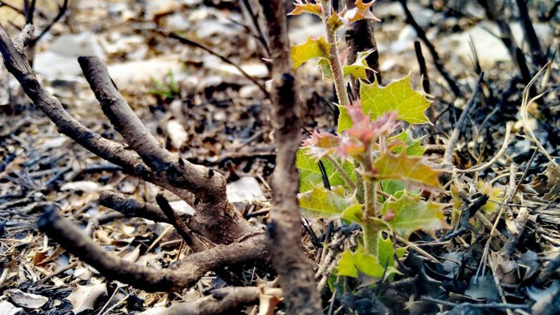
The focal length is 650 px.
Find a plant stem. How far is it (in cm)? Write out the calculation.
Pixel: (368, 217)
Endpoints: (370, 180), (372, 254)
Size in the image = √((372 − 370)² + (254 − 180)²) = 74 px
Physical size ≈ 3.6 cm
Distance from the camera = focal length × physical size / size in the image = 650 × 3.6 / 74 = 31.6 cm
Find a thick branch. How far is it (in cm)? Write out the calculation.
Pixel: (145, 273)
Endpoints: (39, 227), (264, 258)
Size in the image = √((264 − 39)² + (258 − 227)²) = 227 px
Physical size ≈ 10.4 cm
Distance from the camera = focal length × physical size / size in the image = 650 × 10.4 / 227 = 29.8 cm
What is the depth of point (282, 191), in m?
0.295
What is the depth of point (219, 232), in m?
0.372
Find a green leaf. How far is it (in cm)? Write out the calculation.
Pixel: (389, 102)
Endpoints: (339, 108), (430, 101)
Size in the image = √((430 − 339)² + (108 − 101)²) = 91 px
Physical size ≈ 4.7 cm
Distance from the camera = focal length × physical size / size in the image = 650 × 4.7 / 91 = 33.6 cm
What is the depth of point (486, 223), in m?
0.365
